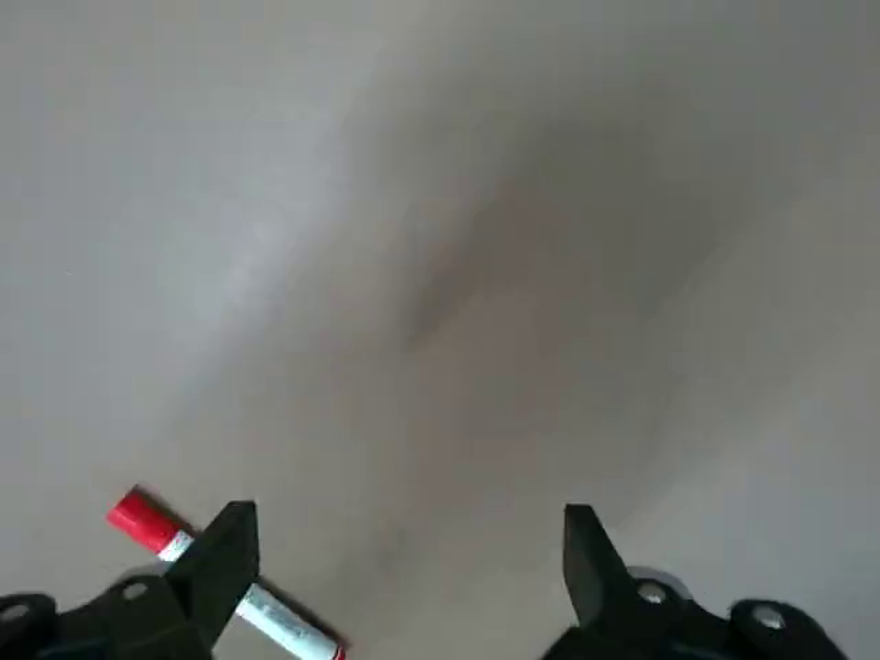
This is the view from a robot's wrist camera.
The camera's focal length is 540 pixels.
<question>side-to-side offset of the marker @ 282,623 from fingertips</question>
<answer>left by 76 mm</answer>
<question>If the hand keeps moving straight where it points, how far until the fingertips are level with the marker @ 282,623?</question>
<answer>103 mm</answer>
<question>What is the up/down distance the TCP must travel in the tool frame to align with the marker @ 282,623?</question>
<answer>down by 111 mm</answer>
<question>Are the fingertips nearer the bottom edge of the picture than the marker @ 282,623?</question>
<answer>no</answer>
